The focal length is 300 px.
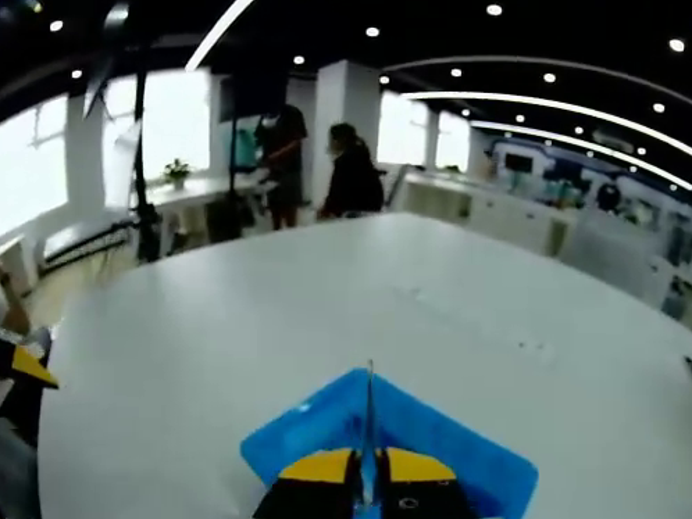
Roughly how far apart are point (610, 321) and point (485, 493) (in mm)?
516

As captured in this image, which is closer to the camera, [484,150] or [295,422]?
[295,422]

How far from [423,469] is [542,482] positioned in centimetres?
20.3

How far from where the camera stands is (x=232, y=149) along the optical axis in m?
1.602

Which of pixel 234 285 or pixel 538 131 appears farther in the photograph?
pixel 538 131

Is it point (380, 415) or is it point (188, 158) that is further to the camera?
point (188, 158)

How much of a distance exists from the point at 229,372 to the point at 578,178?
556.9 cm

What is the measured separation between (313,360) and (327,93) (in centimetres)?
414.8

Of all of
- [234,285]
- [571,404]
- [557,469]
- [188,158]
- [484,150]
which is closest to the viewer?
[557,469]

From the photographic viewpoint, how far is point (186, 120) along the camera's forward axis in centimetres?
325.7

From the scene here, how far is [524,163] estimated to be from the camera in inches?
171.62

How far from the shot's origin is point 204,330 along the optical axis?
36.0 cm

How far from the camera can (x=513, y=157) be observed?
451.2 cm

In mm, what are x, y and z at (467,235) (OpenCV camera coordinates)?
(393, -88, 905)

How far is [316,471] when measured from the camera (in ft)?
0.241

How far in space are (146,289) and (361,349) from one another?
1.415 feet

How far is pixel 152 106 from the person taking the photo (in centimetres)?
284.1

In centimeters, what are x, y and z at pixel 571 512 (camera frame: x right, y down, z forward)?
(18.5, 19.8, 11.5)

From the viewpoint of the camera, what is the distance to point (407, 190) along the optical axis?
343.5 cm

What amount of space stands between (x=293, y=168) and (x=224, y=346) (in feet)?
7.668

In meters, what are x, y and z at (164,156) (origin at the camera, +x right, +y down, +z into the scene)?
(-2.398, -1.464, 3.225)

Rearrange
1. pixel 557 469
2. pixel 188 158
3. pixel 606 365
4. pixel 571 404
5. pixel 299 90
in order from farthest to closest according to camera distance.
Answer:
pixel 299 90 > pixel 188 158 > pixel 606 365 > pixel 571 404 > pixel 557 469

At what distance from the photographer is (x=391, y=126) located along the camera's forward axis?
4.824m
